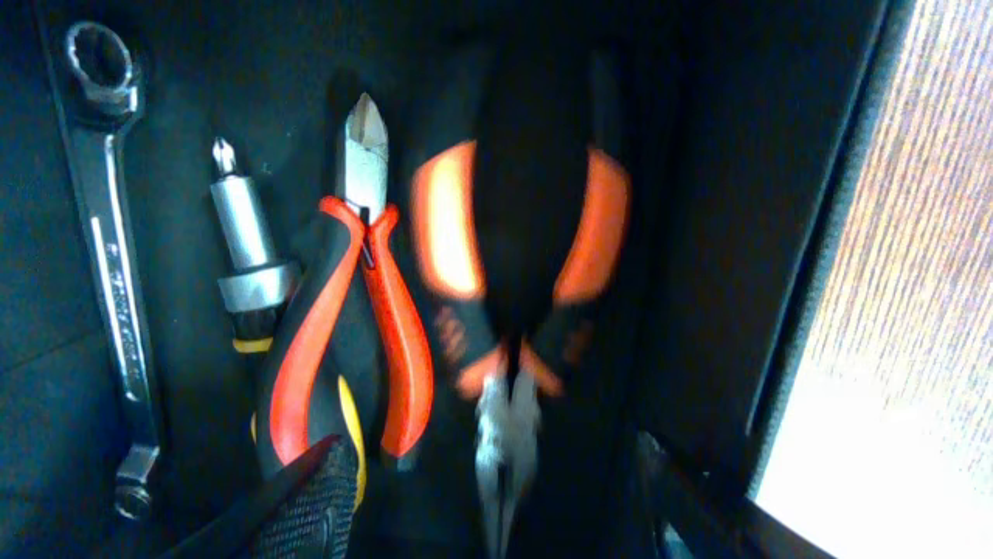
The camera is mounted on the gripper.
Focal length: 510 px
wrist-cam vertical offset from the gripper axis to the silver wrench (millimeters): up: 57
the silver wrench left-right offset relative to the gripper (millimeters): left: 109
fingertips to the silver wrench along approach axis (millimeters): 76
